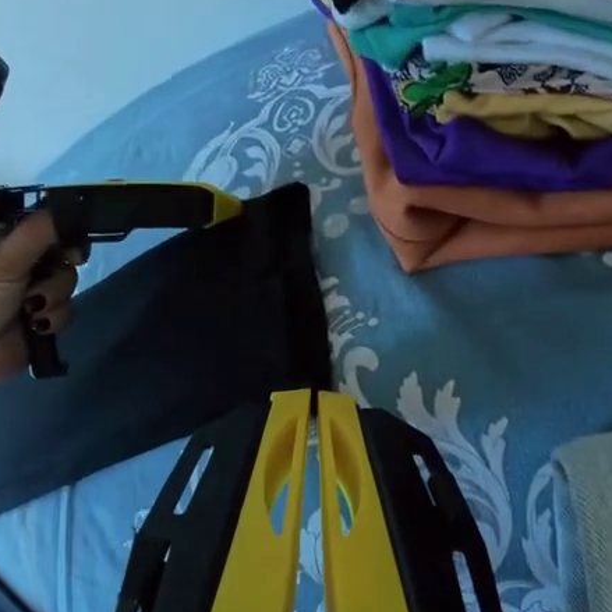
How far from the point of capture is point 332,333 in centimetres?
20.0

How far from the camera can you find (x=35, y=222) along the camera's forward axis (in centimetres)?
17.8

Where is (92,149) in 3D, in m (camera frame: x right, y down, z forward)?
(-0.310, -0.247, 0.531)

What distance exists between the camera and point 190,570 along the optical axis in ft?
0.190

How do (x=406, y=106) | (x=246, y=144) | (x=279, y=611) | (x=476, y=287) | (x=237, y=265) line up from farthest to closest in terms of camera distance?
1. (x=246, y=144)
2. (x=237, y=265)
3. (x=476, y=287)
4. (x=406, y=106)
5. (x=279, y=611)

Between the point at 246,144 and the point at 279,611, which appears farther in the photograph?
the point at 246,144

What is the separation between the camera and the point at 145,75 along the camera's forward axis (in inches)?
20.77

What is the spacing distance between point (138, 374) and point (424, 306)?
0.600ft

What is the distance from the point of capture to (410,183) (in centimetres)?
16.0

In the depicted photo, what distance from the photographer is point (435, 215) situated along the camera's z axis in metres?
0.172

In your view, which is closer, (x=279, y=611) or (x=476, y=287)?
(x=279, y=611)

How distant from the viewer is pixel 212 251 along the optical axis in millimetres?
266

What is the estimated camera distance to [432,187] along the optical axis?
15.9 centimetres

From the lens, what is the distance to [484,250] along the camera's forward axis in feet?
0.590

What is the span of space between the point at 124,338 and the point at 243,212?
12.1 centimetres

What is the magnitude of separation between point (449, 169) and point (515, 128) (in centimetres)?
3.1

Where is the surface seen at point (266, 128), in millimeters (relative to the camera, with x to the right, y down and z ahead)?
(-33, -155, 333)

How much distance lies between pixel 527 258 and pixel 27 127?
0.762 metres

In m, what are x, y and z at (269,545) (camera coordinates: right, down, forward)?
(-0.007, 0.045, 0.065)

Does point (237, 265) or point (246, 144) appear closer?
point (237, 265)

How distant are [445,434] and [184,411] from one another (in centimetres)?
14.3

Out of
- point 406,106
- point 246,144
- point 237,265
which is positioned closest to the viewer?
point 406,106

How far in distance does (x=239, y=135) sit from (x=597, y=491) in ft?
1.186
